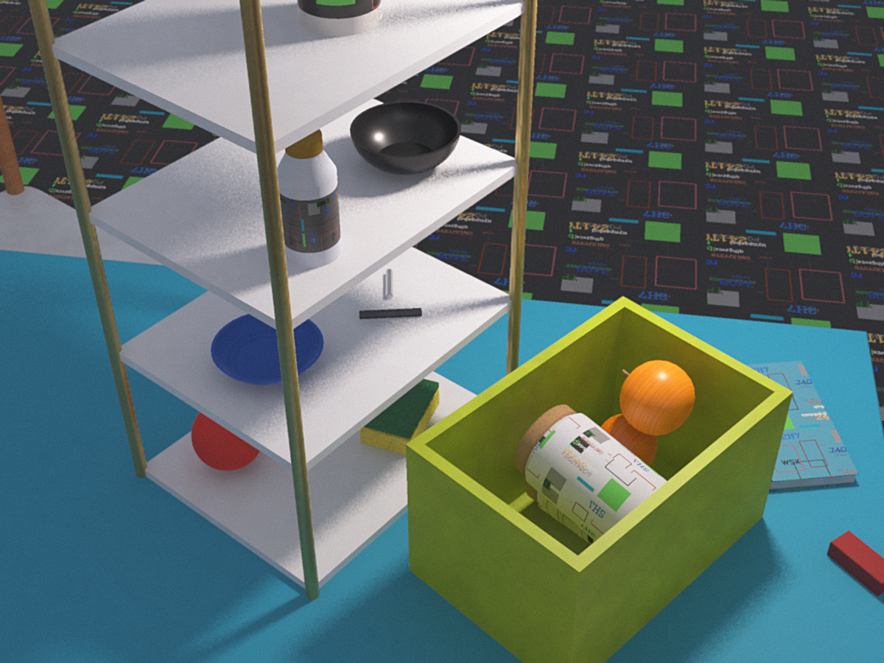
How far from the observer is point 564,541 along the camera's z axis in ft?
4.01

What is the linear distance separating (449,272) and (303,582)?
0.35 meters

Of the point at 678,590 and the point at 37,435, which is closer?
the point at 678,590

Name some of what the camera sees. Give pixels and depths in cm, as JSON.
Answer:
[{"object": "block", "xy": [859, 560], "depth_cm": 118.1}, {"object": "jar", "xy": [583, 470], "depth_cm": 110.0}]

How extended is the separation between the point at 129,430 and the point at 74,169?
308 millimetres

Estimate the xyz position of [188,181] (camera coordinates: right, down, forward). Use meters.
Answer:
(-0.229, -0.135, 1.123)

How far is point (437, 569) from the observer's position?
115.5 cm

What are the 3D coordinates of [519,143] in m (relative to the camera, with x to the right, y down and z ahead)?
(0.071, -0.171, 1.129)

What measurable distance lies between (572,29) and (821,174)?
36.22 inches

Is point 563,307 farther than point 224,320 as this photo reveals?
Yes

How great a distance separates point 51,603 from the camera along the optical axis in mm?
1168

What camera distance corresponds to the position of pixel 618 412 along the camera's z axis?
1.32 meters

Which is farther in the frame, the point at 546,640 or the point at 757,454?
the point at 757,454

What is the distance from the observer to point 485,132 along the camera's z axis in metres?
3.07

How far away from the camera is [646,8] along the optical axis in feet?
11.83

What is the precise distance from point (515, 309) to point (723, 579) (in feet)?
1.08

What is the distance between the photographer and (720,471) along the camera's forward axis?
1.10 m

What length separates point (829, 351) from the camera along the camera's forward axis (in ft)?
4.75
